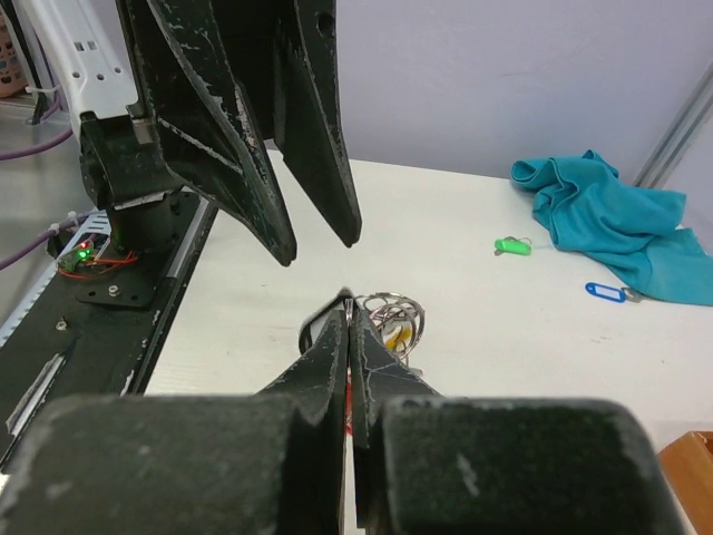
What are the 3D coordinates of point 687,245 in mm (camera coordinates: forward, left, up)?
(613, -473, 33)

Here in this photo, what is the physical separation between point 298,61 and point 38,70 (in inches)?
29.46

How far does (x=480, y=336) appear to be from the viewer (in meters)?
0.453

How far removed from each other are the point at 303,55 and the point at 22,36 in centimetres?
74.6

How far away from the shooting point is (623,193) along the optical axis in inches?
23.22

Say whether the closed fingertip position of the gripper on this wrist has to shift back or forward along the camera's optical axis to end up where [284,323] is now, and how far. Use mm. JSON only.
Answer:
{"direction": "forward", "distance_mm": 284}

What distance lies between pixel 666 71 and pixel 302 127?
2.396 ft

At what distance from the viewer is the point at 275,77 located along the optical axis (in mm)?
181

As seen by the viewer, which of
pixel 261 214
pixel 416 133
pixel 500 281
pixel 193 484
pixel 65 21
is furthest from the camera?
pixel 416 133

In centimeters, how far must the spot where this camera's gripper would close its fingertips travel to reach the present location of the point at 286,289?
32.7

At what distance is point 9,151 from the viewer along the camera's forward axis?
595 mm

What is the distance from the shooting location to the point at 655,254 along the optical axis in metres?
0.584

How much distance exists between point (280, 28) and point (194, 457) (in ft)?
0.559

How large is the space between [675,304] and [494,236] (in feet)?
0.763

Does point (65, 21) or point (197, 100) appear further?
point (65, 21)

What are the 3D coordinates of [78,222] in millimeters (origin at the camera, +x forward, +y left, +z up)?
(501, 323, 54)

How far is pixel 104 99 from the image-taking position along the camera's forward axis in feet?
1.225

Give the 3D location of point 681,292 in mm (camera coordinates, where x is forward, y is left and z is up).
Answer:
(543, -410, -30)

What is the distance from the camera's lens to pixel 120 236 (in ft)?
1.462

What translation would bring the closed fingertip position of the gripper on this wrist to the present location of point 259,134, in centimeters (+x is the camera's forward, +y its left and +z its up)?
(0.1, 3.2, 6.3)

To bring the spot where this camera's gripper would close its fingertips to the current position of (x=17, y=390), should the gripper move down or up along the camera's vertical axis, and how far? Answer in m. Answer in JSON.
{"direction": "down", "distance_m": 0.080}

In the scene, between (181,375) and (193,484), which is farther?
(181,375)

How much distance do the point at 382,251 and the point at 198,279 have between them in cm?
21.5

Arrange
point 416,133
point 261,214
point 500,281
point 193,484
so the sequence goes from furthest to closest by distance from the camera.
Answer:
point 416,133, point 500,281, point 261,214, point 193,484

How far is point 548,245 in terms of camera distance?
588 mm

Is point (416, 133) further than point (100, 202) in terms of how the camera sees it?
Yes

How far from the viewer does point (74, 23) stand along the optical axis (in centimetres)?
37.1
